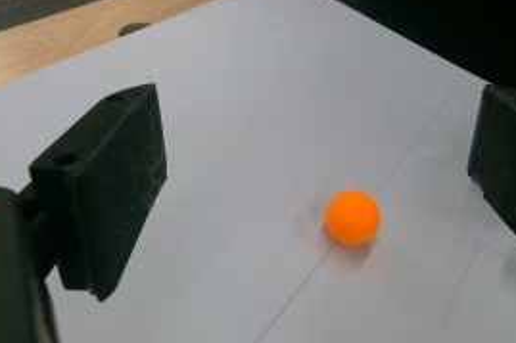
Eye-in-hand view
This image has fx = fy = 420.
Q: Give the pixel coordinates of the ball.
A: (351, 215)
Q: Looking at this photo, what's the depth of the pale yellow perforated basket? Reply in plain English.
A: I don't see a pale yellow perforated basket.
